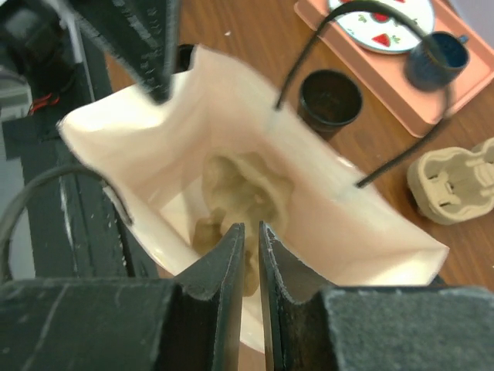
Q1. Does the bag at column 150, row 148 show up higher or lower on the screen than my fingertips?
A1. Higher

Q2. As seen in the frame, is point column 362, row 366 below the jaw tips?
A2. Yes

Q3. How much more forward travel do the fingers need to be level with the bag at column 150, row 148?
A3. 3.7 in

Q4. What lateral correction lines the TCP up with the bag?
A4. Left: 3.1 in

